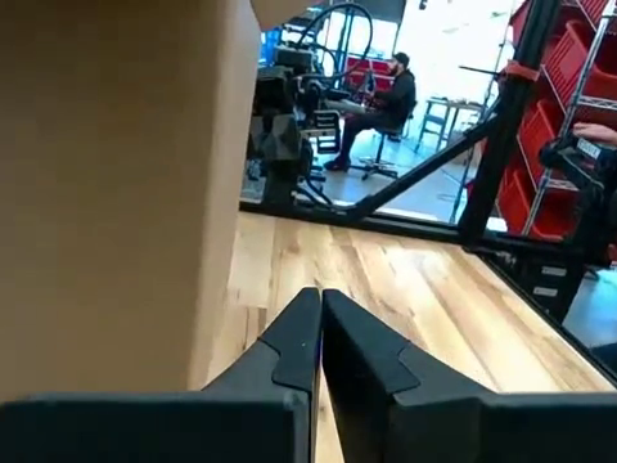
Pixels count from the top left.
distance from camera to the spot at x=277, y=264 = 20.6 in
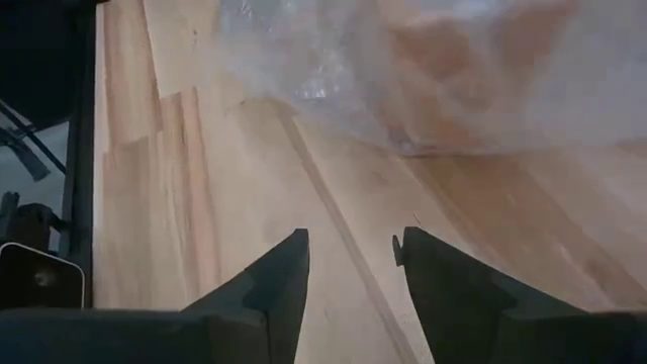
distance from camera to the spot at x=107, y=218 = 7.9 in
